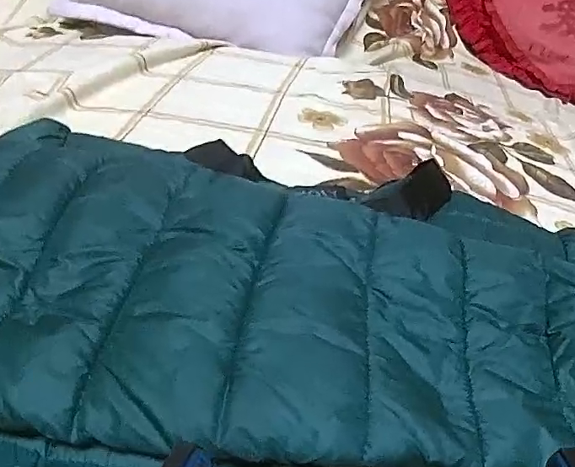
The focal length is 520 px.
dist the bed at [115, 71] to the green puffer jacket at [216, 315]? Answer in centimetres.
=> about 37.9 centimetres
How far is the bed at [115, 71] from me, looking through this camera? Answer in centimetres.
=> about 48.3 centimetres
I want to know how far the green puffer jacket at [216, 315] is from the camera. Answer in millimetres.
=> about 193 millimetres
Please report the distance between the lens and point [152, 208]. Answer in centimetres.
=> about 24.2 centimetres
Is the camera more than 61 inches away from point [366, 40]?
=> no
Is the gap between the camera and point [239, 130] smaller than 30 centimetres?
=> no
